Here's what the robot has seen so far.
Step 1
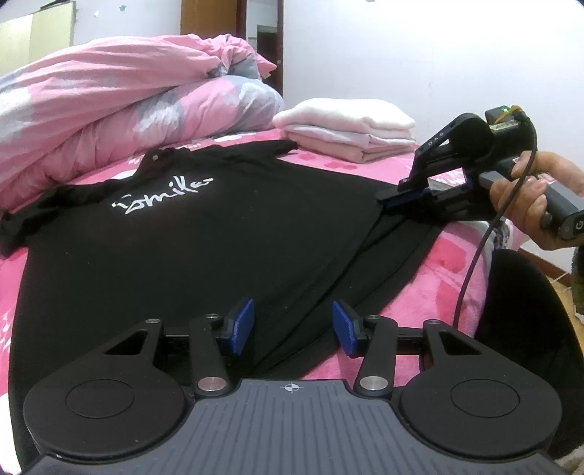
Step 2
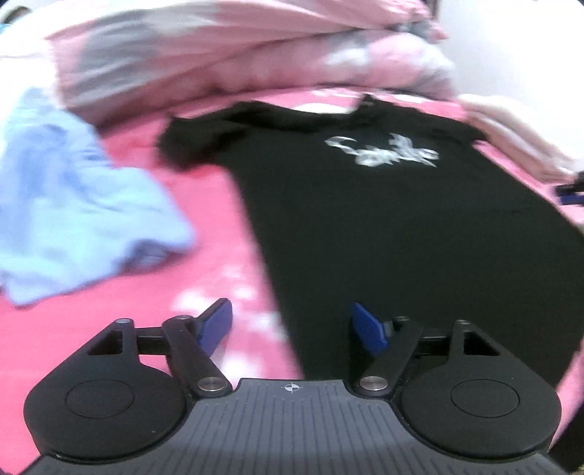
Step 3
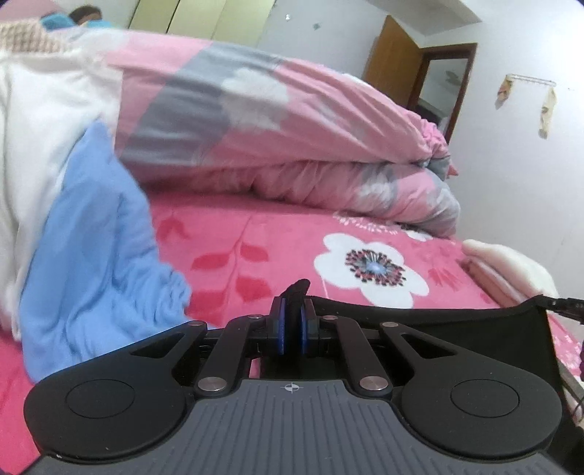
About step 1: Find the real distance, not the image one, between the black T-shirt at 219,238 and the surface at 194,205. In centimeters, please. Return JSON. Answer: {"estimate_cm": 10.0}
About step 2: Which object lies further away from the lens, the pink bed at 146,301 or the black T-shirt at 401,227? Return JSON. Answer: {"estimate": "black T-shirt"}
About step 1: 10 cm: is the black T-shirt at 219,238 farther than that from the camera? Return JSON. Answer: {"estimate": true}
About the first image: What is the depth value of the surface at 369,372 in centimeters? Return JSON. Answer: {"estimate_cm": 6.8}
